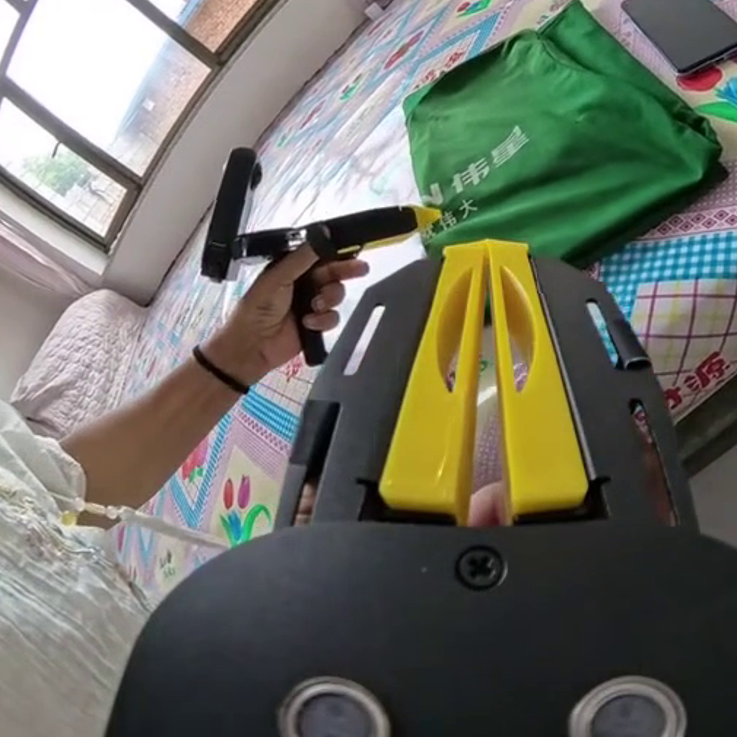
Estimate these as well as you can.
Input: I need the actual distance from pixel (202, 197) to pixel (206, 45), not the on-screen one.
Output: 0.95 meters
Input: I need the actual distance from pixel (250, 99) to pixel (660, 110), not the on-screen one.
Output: 2.41 meters
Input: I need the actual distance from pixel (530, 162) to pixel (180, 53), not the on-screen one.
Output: 2.67 meters
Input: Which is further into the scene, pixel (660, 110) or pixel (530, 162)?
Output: Pixel (530, 162)
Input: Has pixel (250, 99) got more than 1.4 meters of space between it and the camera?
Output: Yes
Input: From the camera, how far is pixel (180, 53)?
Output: 1.97 meters
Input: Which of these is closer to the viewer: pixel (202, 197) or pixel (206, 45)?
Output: Pixel (206, 45)
